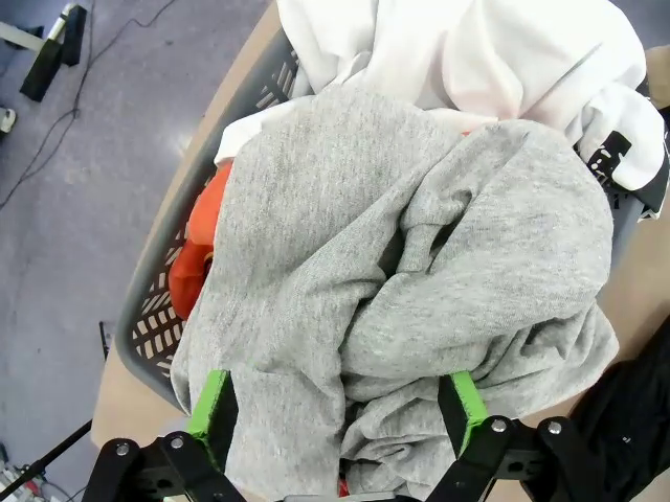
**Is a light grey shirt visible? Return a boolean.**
true

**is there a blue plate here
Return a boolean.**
false

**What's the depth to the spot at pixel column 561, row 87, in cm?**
roughly 17.2 cm

